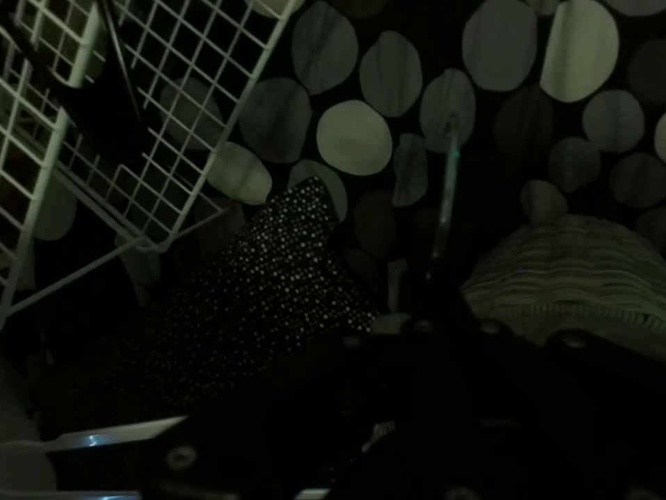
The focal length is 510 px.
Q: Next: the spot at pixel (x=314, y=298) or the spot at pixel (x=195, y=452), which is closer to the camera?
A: spot at pixel (x=195, y=452)
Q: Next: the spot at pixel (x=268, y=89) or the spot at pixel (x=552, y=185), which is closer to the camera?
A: spot at pixel (x=552, y=185)
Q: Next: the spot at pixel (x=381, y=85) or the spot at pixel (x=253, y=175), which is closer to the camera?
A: spot at pixel (x=381, y=85)
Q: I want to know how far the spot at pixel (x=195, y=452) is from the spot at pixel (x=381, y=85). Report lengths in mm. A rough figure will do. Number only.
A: 514
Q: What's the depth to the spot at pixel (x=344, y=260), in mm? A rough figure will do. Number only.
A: 578
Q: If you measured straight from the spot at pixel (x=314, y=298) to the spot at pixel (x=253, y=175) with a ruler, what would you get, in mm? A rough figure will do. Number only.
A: 192
